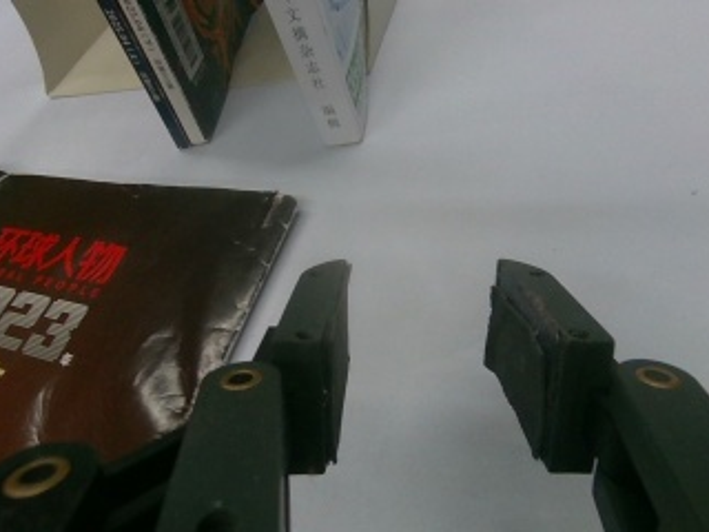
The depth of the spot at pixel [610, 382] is 0.07 meters.
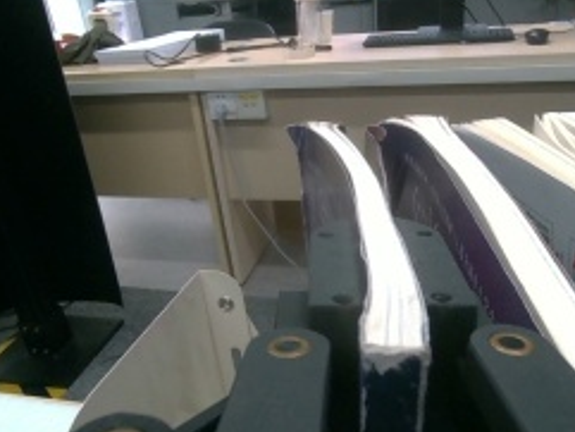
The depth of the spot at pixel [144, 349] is 0.25 meters.
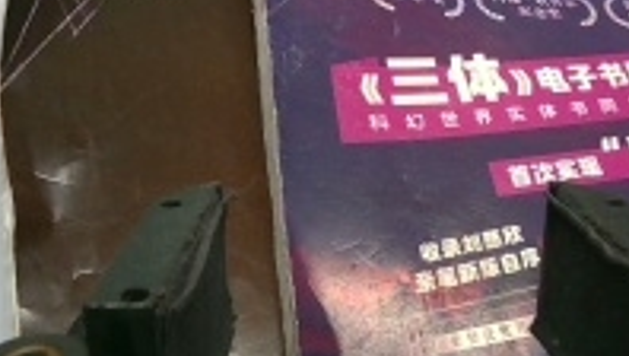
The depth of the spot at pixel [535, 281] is 0.15 meters.
